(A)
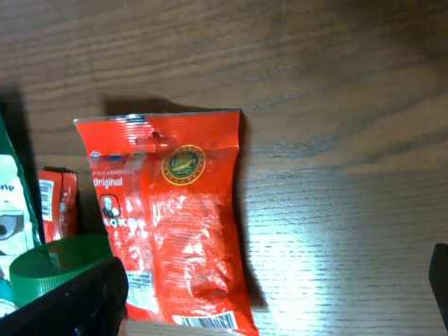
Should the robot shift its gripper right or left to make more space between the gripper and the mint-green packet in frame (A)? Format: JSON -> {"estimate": "right"}
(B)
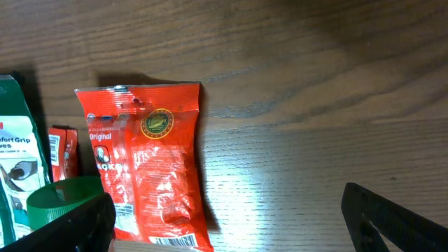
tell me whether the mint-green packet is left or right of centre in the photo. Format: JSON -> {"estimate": "left"}
